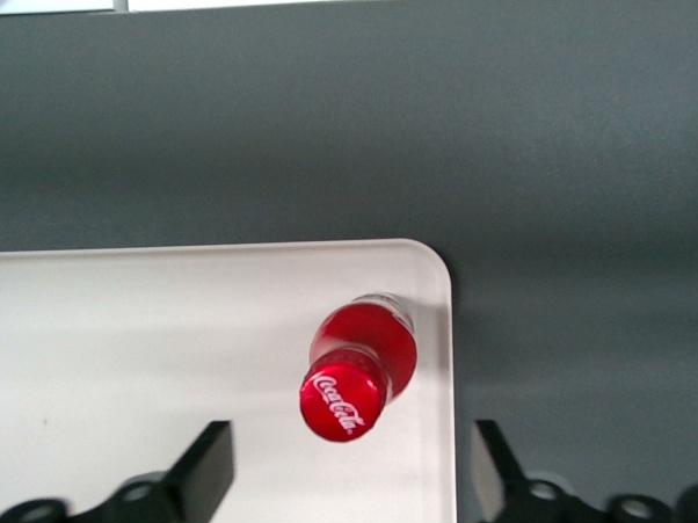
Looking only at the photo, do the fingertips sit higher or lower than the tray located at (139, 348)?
lower
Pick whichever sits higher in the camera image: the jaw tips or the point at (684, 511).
the jaw tips
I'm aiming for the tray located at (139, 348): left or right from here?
left
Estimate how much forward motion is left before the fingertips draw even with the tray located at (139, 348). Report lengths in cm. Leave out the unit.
17.4
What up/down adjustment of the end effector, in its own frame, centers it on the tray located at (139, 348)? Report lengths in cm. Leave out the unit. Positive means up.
-2.1
